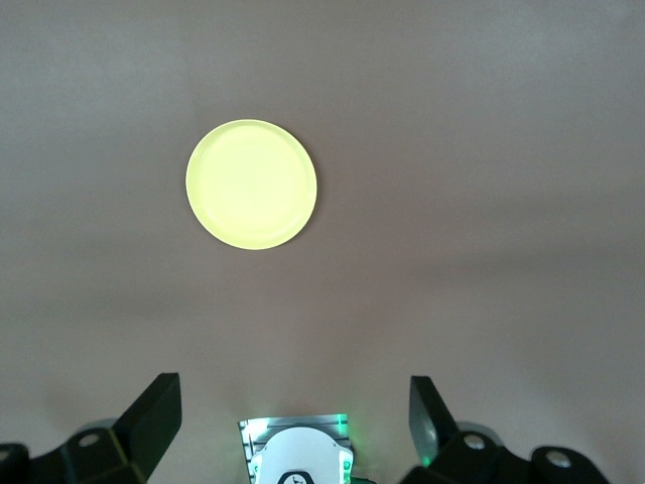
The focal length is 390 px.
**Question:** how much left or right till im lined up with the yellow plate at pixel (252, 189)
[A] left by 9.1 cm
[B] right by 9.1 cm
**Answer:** A

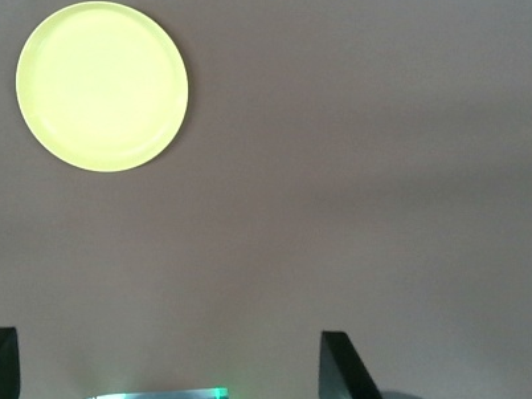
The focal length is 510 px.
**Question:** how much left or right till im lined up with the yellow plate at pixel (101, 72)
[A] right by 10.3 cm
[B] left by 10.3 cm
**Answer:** B

